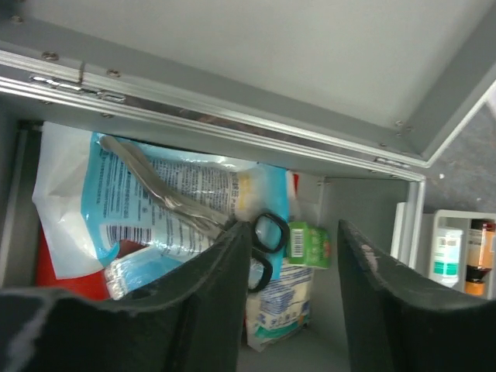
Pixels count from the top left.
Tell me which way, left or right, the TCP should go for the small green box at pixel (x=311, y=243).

Right

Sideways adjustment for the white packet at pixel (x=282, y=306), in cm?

Left: 1.0 centimeters

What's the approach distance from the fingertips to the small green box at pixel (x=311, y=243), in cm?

5.9 centimeters

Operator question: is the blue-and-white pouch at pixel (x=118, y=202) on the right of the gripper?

No

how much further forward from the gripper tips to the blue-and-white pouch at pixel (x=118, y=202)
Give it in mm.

41 millimeters

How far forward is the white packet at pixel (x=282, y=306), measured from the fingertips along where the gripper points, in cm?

1.8 centimeters

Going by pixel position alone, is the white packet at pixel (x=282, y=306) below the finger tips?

Yes

